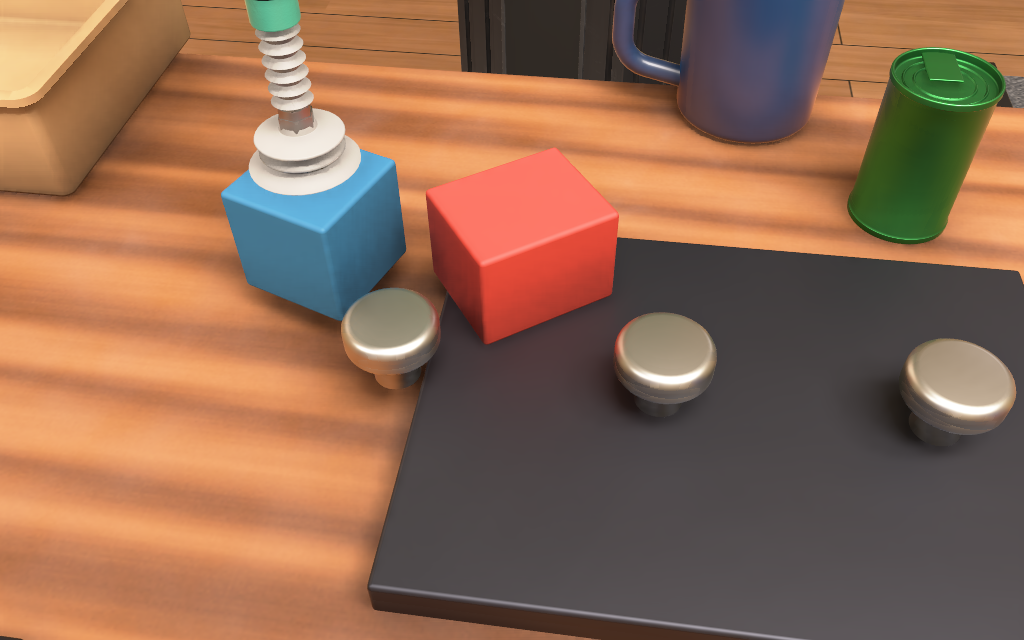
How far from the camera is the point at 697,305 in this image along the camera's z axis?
0.376 m

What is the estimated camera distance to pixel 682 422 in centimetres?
33.5

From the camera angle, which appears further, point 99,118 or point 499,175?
point 99,118

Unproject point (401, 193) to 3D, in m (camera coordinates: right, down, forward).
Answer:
(-0.055, -0.063, 0.453)

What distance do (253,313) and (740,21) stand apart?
0.259 meters

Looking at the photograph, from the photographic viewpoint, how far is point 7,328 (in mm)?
393

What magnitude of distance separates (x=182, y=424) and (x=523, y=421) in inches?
5.29

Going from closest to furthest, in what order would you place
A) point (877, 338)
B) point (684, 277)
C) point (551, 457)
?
point (551, 457)
point (877, 338)
point (684, 277)

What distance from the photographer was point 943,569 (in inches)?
11.56

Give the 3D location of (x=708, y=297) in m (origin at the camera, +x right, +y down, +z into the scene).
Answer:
(0.082, -0.009, 0.379)

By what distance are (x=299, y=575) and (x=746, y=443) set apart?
16.3cm

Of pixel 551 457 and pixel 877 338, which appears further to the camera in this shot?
pixel 877 338

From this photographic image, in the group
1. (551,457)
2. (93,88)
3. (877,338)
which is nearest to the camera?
(551,457)

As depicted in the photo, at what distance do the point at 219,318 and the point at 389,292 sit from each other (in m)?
0.098

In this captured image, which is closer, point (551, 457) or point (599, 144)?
point (551, 457)

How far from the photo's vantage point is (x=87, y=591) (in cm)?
30.9

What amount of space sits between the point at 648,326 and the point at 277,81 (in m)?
0.161

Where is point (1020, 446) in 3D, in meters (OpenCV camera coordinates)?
(0.181, 0.045, 0.326)

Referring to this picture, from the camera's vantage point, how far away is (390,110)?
0.503 metres

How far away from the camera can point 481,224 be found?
1.129 ft

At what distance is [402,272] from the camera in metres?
0.414

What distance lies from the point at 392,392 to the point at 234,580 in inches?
3.69

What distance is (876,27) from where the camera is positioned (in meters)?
2.272
